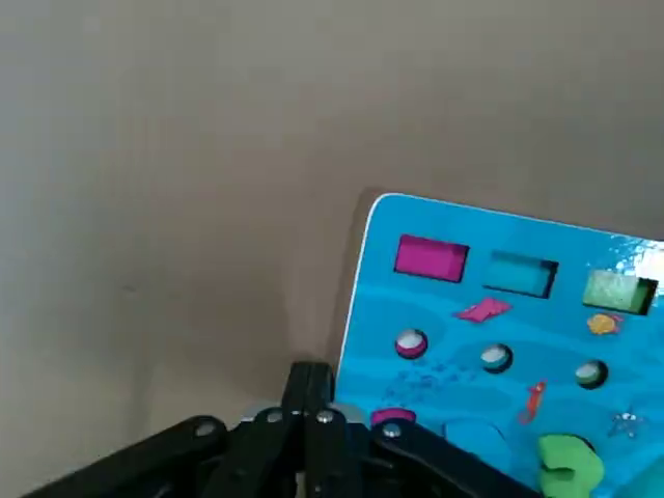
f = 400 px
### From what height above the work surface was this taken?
14.9 centimeters

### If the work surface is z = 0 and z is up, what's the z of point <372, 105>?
0.0 centimeters

